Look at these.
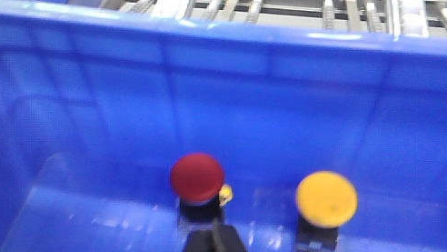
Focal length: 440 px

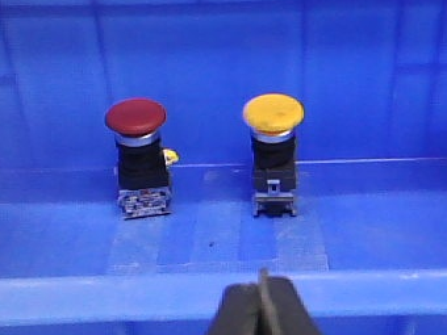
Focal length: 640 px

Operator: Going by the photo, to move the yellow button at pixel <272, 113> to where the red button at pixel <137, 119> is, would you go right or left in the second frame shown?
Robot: Left
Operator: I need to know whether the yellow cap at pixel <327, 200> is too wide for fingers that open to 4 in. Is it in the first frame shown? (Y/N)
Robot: N
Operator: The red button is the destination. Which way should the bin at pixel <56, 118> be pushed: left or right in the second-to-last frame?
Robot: Right
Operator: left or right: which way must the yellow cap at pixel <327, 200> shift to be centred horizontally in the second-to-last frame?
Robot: Left
